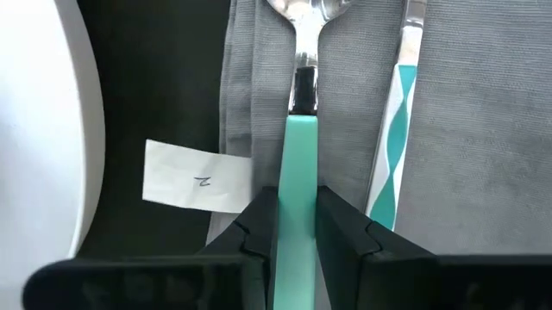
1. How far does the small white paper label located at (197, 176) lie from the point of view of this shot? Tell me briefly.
10.5 cm, roughly.
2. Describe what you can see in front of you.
A spoon with a plain mint-green handle is between my black gripper fingers, over a grey cloth. Another utensil with a teal-and-white patterned handle lies on the cloth to the right. On the left are a small white piece of paper with a handwritten mark, a dark surface and part of a smooth white object.
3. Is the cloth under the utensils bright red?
No, the cloth is grey.
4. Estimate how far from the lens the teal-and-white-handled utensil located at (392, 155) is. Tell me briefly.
Around 9.7 cm.
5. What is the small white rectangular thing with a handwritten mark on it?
A paper label
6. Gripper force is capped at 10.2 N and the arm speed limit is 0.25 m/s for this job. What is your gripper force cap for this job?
My gripper force is capped at 10.2 N.
